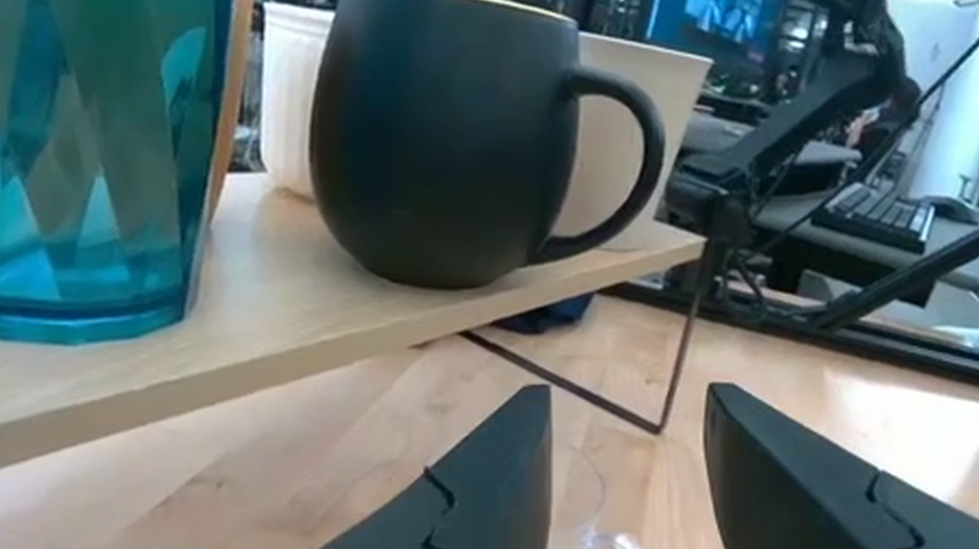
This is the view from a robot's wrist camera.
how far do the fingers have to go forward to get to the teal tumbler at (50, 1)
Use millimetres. 79
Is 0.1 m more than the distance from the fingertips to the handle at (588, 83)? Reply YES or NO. NO
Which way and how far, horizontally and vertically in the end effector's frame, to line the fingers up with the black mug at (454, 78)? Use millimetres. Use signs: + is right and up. (-47, 45)
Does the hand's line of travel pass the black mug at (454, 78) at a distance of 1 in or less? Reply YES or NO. NO
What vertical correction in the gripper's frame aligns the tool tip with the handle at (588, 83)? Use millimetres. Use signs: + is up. 43
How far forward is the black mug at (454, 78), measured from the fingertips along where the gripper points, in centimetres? 14.4
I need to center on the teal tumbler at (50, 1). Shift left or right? left
